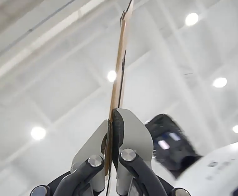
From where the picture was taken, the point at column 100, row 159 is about 8.2 centimetres away.
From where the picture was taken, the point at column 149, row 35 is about 329.7 centimetres away.
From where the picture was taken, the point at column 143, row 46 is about 333.3 centimetres away.
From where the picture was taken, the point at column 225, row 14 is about 326.1 centimetres away.
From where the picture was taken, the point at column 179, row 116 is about 350.3 centimetres away.
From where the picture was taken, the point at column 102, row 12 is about 332.3 centimetres away.
